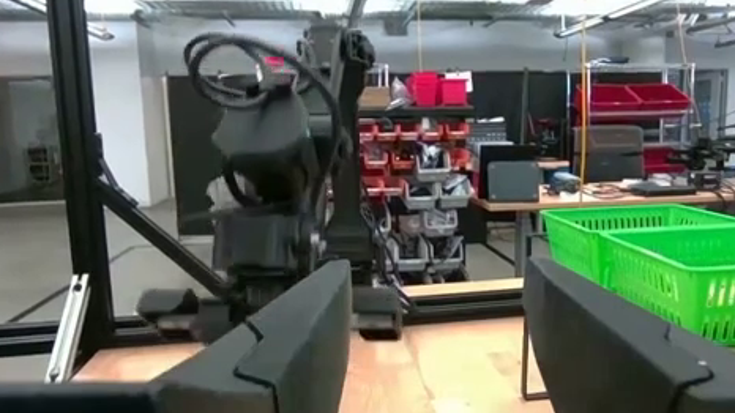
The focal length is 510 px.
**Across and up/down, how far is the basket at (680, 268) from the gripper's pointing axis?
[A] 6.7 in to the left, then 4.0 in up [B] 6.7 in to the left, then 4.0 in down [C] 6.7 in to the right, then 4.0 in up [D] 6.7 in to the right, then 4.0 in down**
D

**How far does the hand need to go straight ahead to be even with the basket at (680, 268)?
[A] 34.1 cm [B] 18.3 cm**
B

